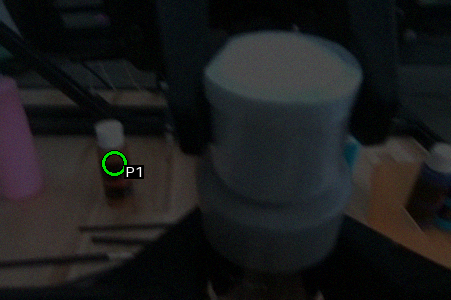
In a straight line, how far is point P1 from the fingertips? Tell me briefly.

29 cm from the fingertips.

